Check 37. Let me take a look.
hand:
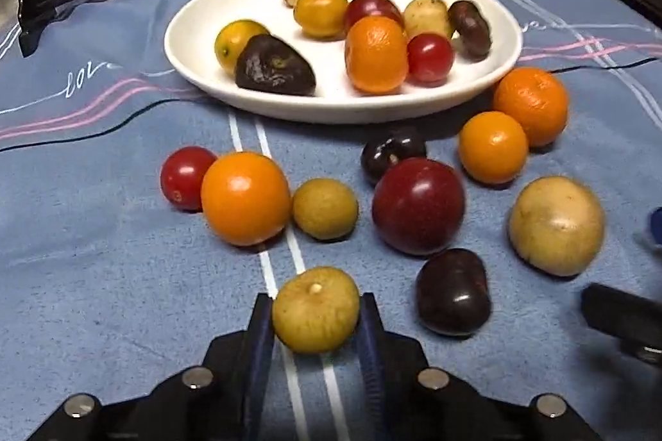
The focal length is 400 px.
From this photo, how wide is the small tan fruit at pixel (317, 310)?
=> I'd put it at 0.025m.
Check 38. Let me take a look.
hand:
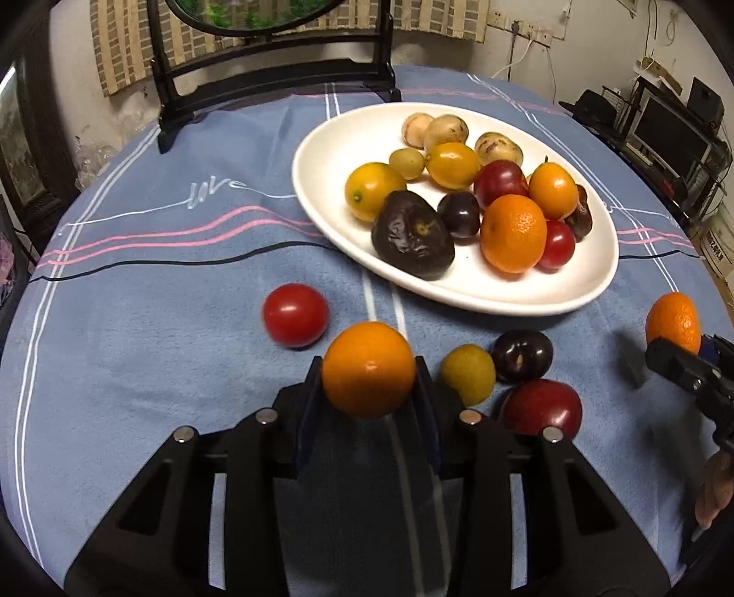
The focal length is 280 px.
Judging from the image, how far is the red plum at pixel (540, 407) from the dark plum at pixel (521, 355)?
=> Estimated: 0.028m.
